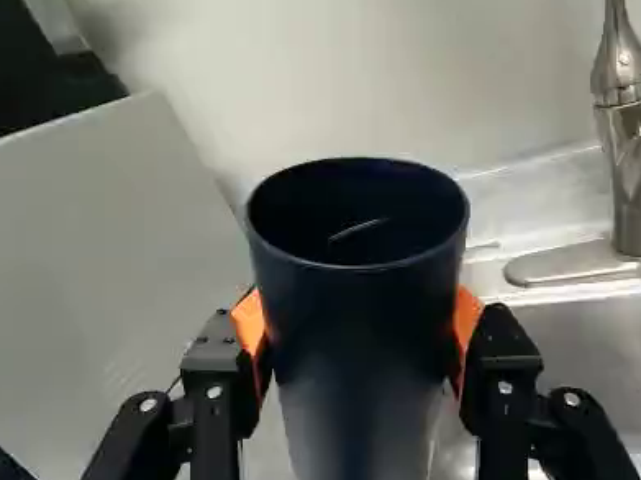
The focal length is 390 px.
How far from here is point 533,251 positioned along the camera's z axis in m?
0.43

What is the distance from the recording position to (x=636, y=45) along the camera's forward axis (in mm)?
270

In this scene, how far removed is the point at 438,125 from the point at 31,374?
474 millimetres

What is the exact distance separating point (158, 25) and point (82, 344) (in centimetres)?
41.7

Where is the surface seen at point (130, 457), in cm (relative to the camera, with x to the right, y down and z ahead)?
(-5.0, 5.8, 11.2)

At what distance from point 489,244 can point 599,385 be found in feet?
0.61

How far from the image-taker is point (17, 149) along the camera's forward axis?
0.37m

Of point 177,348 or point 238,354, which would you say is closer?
point 238,354

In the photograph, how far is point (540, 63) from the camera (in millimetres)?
391

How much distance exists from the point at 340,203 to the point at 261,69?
43.0 cm

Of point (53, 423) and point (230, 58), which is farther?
point (230, 58)

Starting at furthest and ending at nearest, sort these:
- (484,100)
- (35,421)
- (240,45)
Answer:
(240,45) > (484,100) > (35,421)

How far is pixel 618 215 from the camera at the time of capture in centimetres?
33.4

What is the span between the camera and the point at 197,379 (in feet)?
0.42

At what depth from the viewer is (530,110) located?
0.42m

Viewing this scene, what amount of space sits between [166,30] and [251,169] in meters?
0.22

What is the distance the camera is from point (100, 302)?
405 mm

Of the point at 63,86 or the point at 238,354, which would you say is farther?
the point at 63,86

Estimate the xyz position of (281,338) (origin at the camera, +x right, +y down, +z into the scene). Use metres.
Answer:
(-0.011, 0.027, 0.112)

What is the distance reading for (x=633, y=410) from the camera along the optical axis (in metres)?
0.37

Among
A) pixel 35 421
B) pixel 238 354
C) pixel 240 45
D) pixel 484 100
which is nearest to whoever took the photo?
pixel 238 354

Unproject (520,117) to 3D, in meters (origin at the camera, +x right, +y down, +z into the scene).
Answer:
(0.230, -0.142, 0.426)

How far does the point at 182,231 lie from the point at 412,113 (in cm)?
31.7
